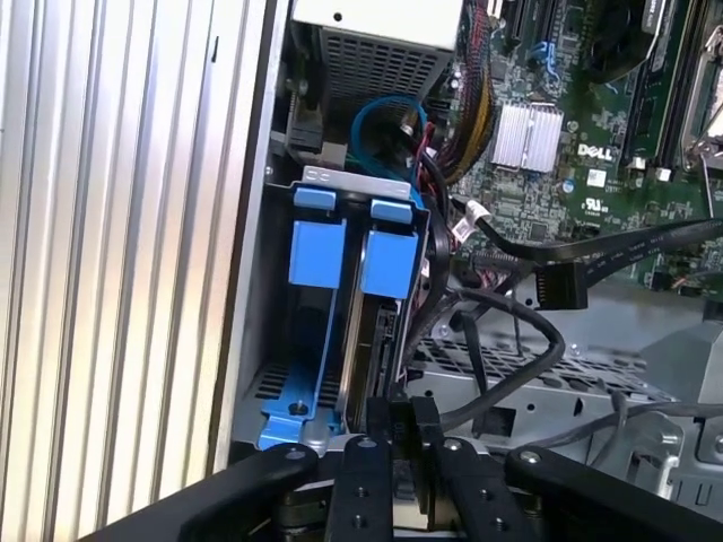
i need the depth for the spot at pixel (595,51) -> 283 millimeters
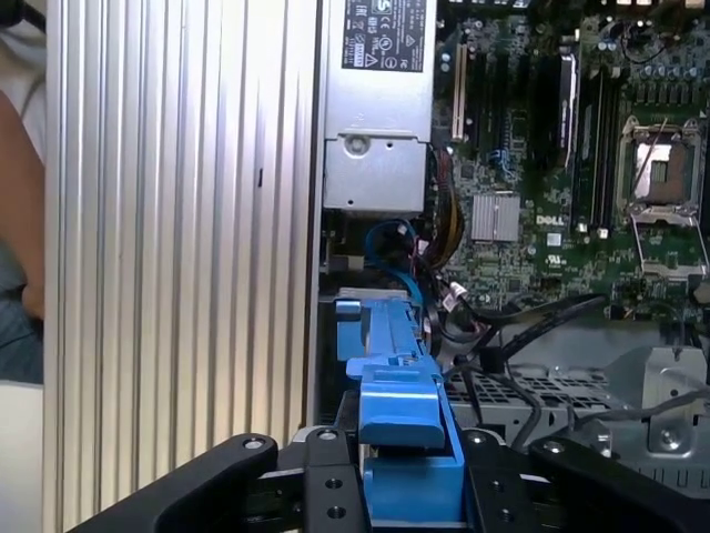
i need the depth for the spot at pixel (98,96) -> 433 millimeters
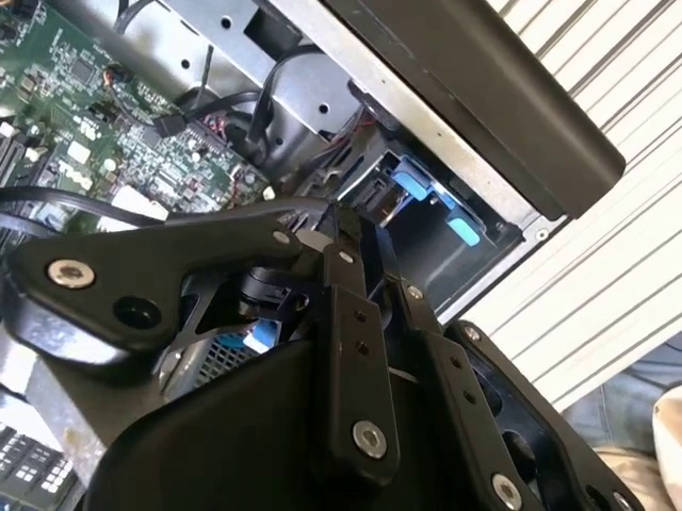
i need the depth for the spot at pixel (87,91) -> 289 millimeters
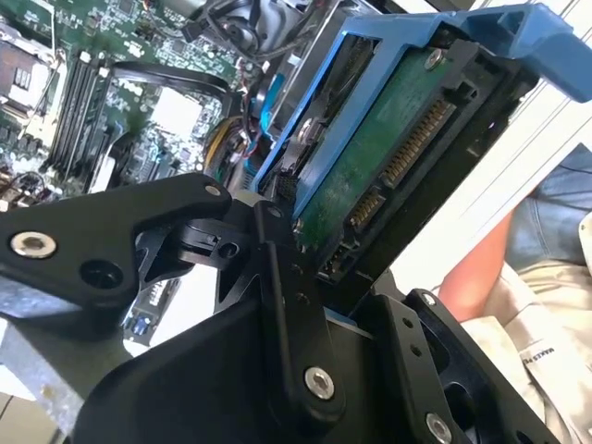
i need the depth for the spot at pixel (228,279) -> 110 millimeters
